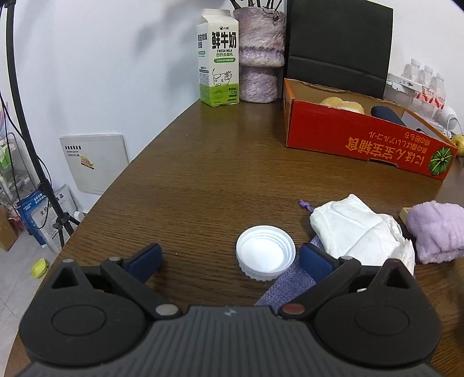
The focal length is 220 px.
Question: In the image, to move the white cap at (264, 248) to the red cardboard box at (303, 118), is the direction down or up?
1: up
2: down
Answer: 1

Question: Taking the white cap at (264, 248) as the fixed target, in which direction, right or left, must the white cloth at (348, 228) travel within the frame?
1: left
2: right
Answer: 1

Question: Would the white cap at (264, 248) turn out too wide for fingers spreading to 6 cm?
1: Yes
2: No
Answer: 2

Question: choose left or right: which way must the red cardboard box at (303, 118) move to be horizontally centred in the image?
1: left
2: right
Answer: 1

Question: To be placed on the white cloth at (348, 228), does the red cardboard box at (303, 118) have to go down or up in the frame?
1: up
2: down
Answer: 2

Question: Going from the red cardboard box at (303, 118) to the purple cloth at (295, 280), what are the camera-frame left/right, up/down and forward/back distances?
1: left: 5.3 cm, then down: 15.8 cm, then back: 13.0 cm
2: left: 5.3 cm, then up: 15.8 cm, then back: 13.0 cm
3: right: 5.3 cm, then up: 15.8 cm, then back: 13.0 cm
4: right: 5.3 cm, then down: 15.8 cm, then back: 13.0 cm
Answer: 1

